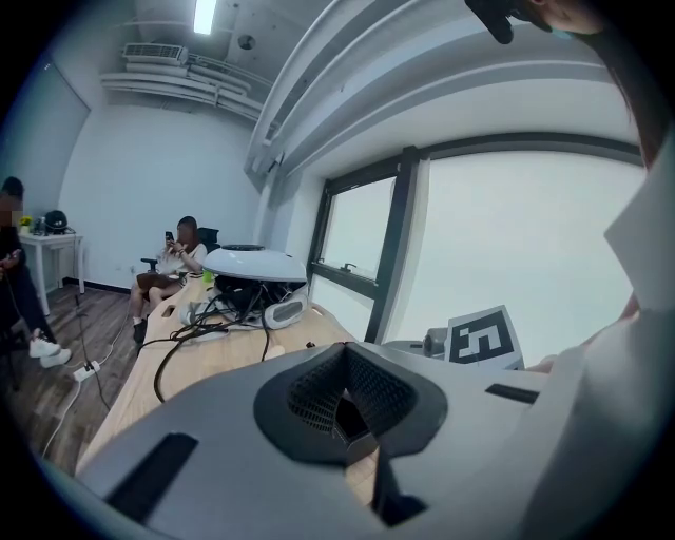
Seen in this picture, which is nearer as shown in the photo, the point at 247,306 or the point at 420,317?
the point at 247,306

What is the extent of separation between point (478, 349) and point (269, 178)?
2245 millimetres

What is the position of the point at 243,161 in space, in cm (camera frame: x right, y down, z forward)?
(-135.5, -150.6, 179.6)

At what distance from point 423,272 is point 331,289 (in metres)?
0.780

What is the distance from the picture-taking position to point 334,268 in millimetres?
1325

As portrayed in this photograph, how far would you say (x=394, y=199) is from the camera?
0.862 metres

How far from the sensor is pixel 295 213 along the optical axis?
55.11 inches

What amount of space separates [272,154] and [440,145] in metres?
1.585

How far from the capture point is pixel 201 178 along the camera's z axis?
152.4 cm

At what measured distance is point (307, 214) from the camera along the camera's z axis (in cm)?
147.3

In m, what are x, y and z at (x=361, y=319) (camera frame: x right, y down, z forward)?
(0.150, 0.348, 1.066)

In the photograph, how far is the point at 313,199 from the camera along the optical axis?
1481mm

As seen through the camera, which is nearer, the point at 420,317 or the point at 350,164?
the point at 420,317

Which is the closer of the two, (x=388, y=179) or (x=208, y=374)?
(x=208, y=374)

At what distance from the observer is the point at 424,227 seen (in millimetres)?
814

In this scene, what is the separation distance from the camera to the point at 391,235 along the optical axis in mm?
857

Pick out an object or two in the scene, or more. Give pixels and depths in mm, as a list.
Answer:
- table (211,359): 310 mm

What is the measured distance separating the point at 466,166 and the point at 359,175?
0.773 metres
